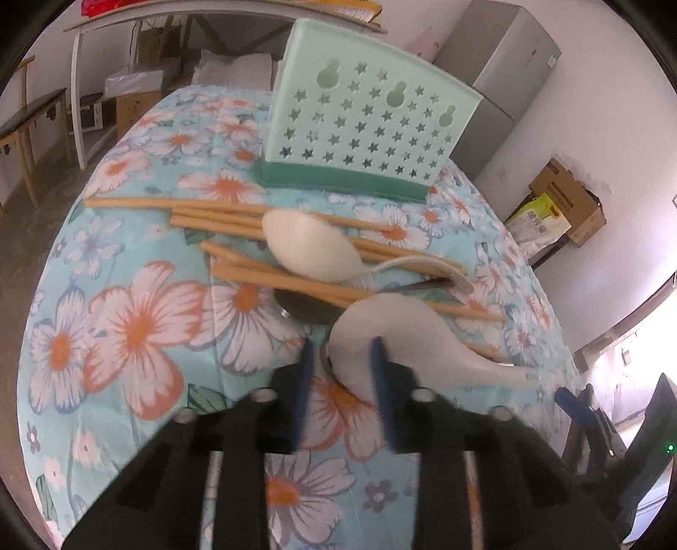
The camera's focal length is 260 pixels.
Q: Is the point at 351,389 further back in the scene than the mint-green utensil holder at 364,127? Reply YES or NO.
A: NO
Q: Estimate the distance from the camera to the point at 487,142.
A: Roughly 63.4 inches
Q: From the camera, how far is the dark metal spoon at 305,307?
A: Roughly 5.4 inches
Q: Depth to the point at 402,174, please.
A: Roughly 9.0 inches
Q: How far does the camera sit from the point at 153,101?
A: Roughly 26.1 inches
